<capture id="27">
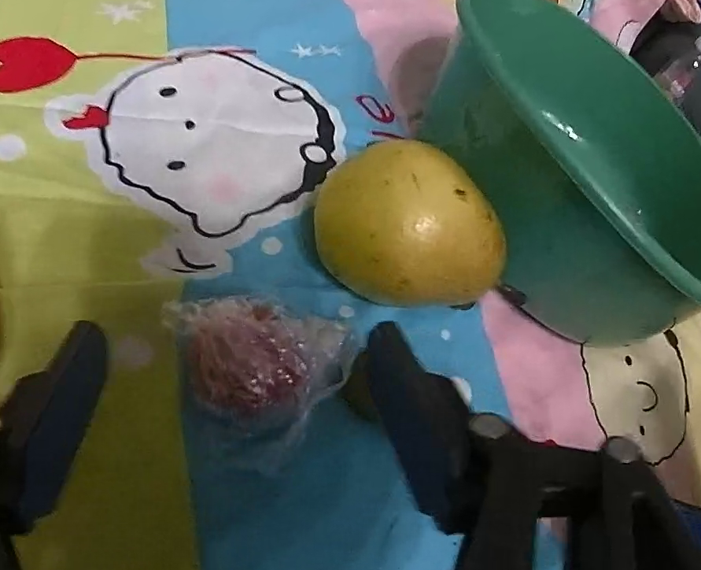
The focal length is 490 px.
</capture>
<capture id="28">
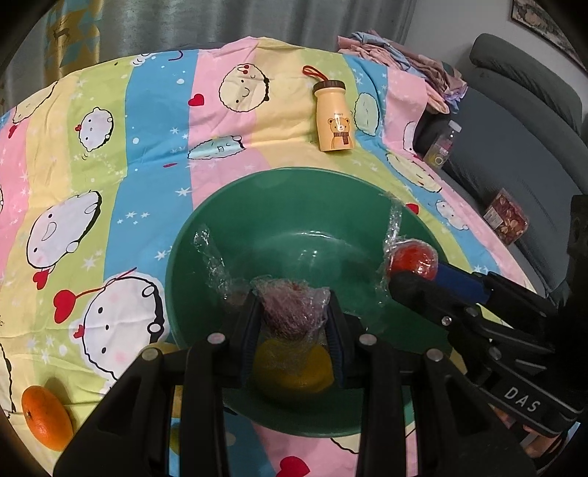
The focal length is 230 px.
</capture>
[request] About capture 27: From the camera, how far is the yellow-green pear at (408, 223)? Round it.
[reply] 5 in from the camera.
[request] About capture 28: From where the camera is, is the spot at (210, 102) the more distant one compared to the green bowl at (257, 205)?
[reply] Yes.
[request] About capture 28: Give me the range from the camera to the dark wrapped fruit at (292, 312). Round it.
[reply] 4 in or so.
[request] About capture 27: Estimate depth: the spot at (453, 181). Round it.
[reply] 6 in, roughly.
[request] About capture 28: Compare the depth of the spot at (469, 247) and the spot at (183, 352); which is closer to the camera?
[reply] The spot at (183, 352) is closer.
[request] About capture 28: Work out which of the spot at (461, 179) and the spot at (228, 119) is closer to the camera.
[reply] The spot at (228, 119).
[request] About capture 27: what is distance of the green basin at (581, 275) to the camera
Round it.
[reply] That's 7 in.
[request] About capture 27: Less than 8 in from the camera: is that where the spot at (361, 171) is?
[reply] Yes.
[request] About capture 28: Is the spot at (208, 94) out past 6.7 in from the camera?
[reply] Yes.
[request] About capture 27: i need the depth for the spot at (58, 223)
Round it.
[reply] The depth is 5 in.
